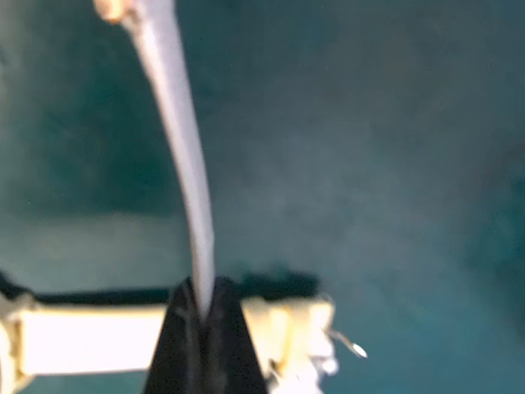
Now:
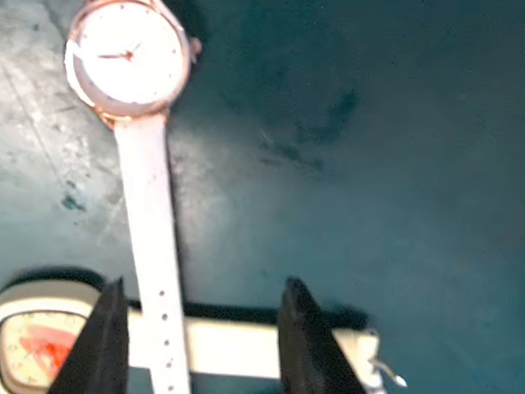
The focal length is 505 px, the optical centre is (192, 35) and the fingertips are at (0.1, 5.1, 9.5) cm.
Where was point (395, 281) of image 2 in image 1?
[350, 240]
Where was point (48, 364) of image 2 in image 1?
out of view
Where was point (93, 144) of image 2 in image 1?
out of view
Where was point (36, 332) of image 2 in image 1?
out of view
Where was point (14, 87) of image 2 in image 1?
out of view
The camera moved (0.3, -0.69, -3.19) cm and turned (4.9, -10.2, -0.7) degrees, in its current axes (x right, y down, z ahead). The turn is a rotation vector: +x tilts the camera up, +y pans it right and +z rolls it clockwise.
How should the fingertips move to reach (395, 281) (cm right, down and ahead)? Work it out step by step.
Same point in image 1: (350, 240)
Lens distortion: small
With the camera's turn undone = (350, 240) rotated by (-4.9, 10.2, 0.7) degrees = (462, 314)
Shift in x = 462 - 395 = 67 px
Pixels from centre = 462 - 192 = 270 px
Depth = (focal length × move right - pixels from centre × move ahead) / shift = (505 × 0.3 - 270 × (-3.19)) / 67 = (151.5 - (-861.3)) / 67 = 1012.8 / 67 = 15.1 cm
Right of the camera ≈ 6.1 cm
Down from the camera ≈ 6.9 cm
Offset = (right, down, depth) - fingertips = (6.1, 6.9, 15.1) - (0.1, 5.1, 9.5) = (6.0, 1.8, 5.6) cm
If I closed now, would that point be between the fingertips? no
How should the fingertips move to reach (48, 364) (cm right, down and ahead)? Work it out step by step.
Same point in image 1: out of view, so can't triangulate
Estimated depth ≈ 14.3 cm
Right of the camera ≈ -4.1 cm
Down from the camera ≈ 8.7 cm
Offset = (right, down, depth) - fingertips = (-4.1, 8.7, 14.3) - (0.1, 5.1, 9.5) = (-4.2, 3.6, 4.8) cm
If I closed now, would that point be between the fingertips? no
